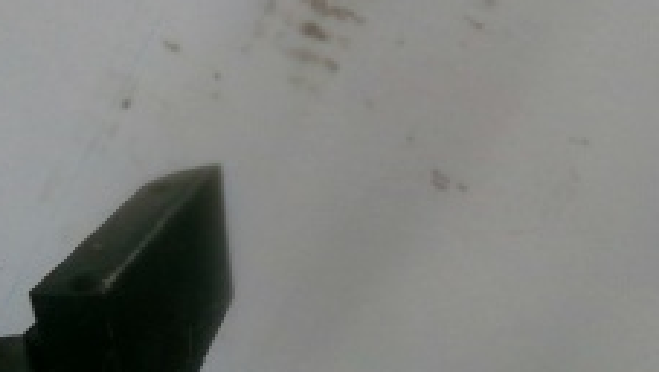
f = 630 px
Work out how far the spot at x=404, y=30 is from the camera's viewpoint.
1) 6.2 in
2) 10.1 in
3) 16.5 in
2)
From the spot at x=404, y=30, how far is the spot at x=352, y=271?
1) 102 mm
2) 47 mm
1)
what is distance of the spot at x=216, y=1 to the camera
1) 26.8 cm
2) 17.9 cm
1)
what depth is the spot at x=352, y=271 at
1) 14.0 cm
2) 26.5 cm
2)
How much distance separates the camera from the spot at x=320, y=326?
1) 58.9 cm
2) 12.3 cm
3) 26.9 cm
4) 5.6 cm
3)
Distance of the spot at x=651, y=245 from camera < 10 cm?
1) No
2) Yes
1)
